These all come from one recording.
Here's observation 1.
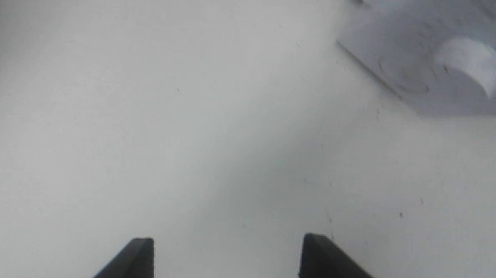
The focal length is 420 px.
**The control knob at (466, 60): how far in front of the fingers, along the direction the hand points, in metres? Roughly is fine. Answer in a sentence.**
The approach-axis offset between the TCP and the control knob at (466, 60) is 0.10 m.

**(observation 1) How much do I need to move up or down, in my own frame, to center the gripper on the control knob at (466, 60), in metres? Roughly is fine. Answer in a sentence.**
On the wrist cam picture, the control knob at (466, 60) is away from where the fingers aim, vertically, by 0.04 m up.

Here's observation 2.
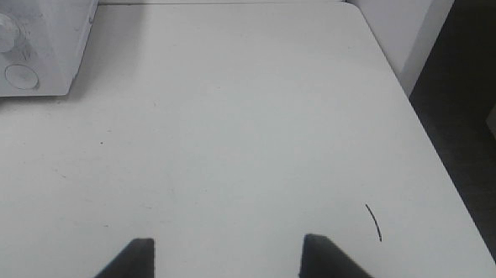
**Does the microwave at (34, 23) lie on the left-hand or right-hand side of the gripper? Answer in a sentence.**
The side of the gripper that the microwave at (34, 23) is on is the left.

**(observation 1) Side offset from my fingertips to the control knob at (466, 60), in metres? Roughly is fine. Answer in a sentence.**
For the fingers to line up with the control knob at (466, 60), the hand should shift 0.12 m right.

